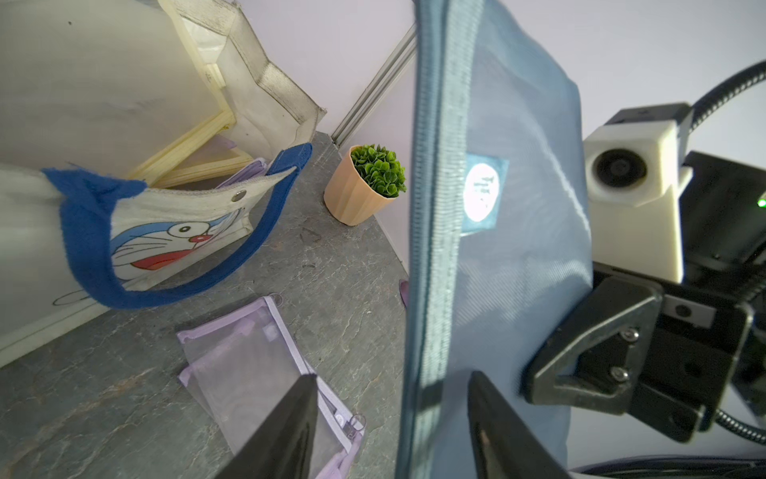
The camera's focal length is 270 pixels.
Only counting the approach direction, the purple pouch seen at column 245, row 360 is forward of the fingertip plane by 16.5 centimeters.
The lateral shift required before the jaws line up with the canvas bag seen at column 168, row 226 is 15.1 centimeters to the left.
Seen from the wrist camera, the purple pouch seen at column 245, row 360 is offset from the fingertips by 17.0 centimeters to the left.
For the arm to point straight at the canvas bag seen at column 168, row 226, its up/down shift in the gripper's own frame is 0.9 centimeters up.
